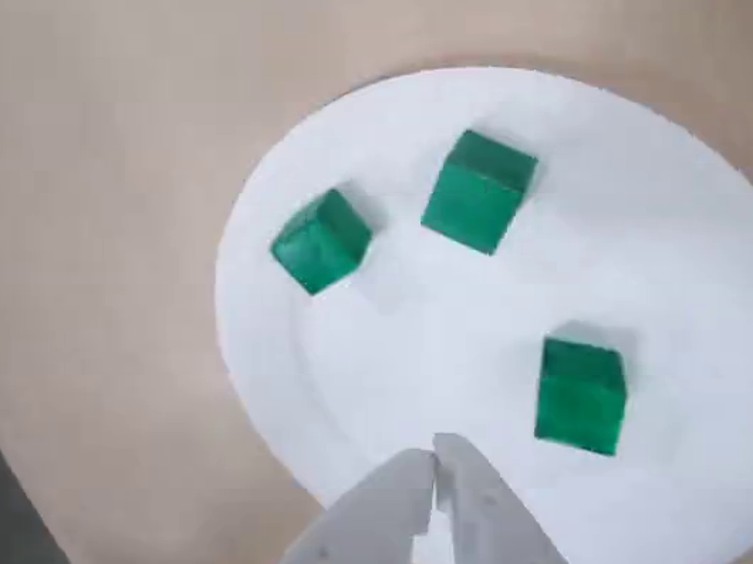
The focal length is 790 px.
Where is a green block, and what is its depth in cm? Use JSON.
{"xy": [486, 175], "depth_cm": 15.7}
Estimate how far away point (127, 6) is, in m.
0.194
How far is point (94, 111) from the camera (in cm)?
21.0
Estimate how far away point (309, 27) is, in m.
0.175
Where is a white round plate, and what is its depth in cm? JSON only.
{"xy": [641, 242], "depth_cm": 16.3}
